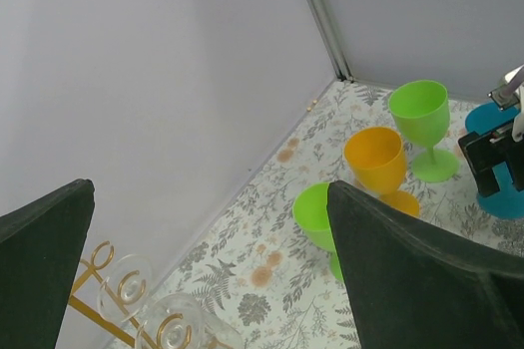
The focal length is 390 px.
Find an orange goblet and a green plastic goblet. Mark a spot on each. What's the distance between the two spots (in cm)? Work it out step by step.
Orange goblet: at (373, 152), depth ≈ 61.3 cm
Green plastic goblet: at (418, 105), depth ≈ 63.3 cm
Difference across the image ≈ 11.2 cm
Depth difference = 63.3 − 61.3 = 2.0 cm
Total distance = √(difference across the image² + depth difference²) = √(11.2² + 2.0²) = 11.4 cm
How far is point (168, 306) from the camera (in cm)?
34.6
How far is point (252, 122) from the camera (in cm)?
88.0
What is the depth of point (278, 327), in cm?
62.9
